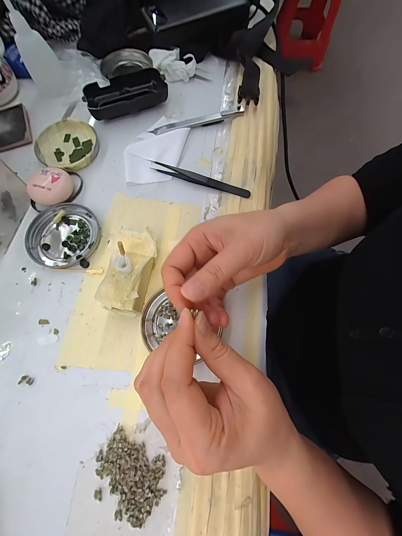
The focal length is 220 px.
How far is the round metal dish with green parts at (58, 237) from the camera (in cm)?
25.4
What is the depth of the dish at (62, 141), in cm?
29.2
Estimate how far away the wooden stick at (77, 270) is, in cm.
24.2
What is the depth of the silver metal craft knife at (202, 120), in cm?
30.4
